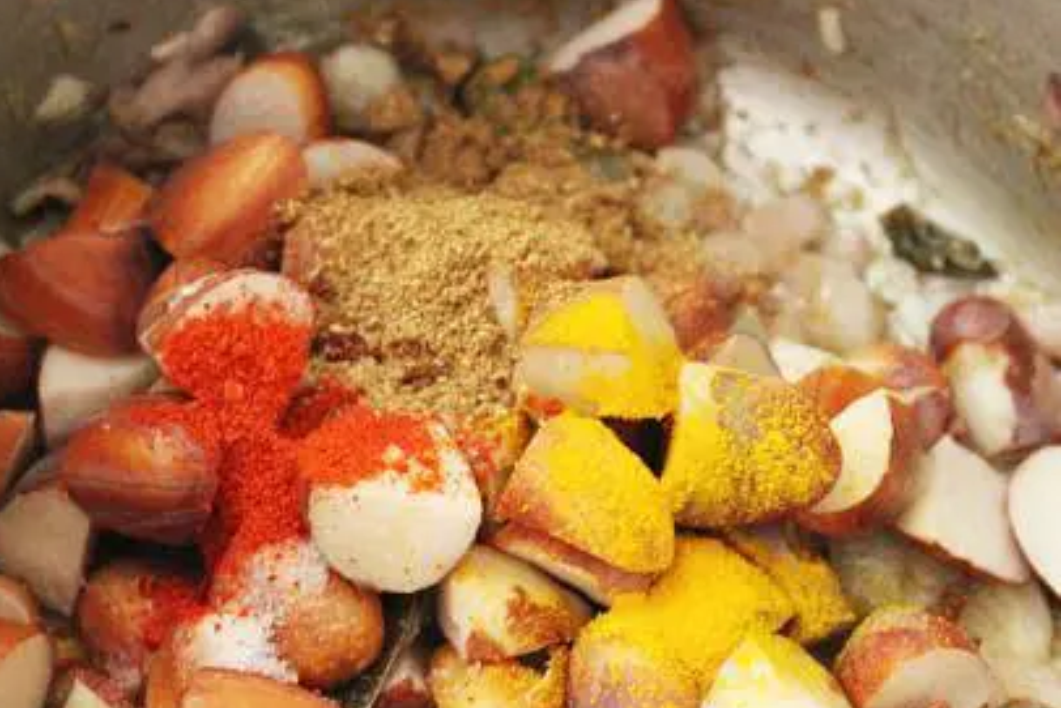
Input: distance from camera to the ground spice mound @ <432, 291> (metres)? No need to be exact. Answer in JSON.
Output: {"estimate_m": 0.39}
Input: Please report the distance between the lens and the yellow turmeric powder @ <699, 610>. In metres, please. No need to be exact. Answer in JSON.
Output: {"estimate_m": 0.37}
Input: What depth would a depth sensor at the camera report for the red chili powder @ <254, 502> (metres)? No need to be exact. Answer in JSON.
Output: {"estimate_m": 0.37}
Input: Depth estimate for the spot at pixel <369, 604>, please. In metres, please. No need to be exact. Answer in JSON.
Output: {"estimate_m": 0.37}
Input: What's the distance from my viewpoint to the spot at pixel <1051, 291> (metres)? No need to be exact. Answer in JSON.
Output: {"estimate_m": 0.43}
Input: Please tell me the depth of the spot at pixel <45, 484> as seen from the camera. In metres, please. No need to be exact. Answer in JSON.
Output: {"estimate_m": 0.39}
Input: From where this photo was taken, how far away is the spot at pixel <215, 296> (metres)? No need to be exact. Answer in JSON.
Output: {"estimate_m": 0.38}
Input: How far does the yellow turmeric powder @ <699, 610> sit from the ground spice mound @ <432, 291> (metres)? No need to be exact. Answer in JSON.
Output: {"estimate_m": 0.06}
